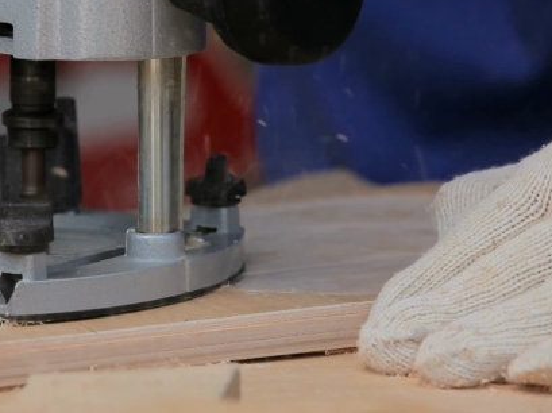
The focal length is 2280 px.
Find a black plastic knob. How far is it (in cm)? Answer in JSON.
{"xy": [216, 185], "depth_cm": 90.2}
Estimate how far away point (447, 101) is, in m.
1.11
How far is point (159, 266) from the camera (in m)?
0.83
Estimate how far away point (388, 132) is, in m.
1.12
